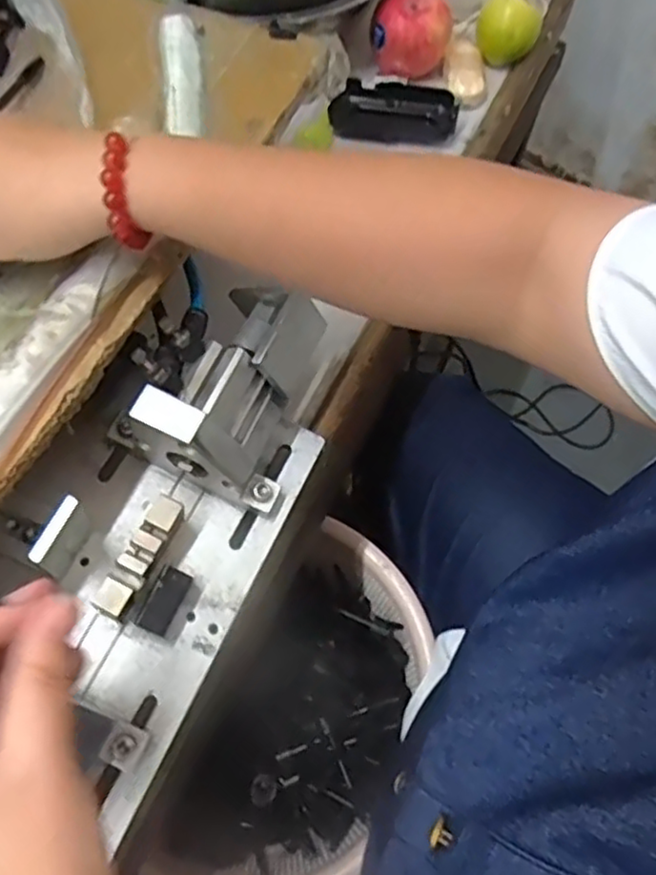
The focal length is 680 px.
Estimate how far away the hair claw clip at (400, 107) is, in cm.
60.2
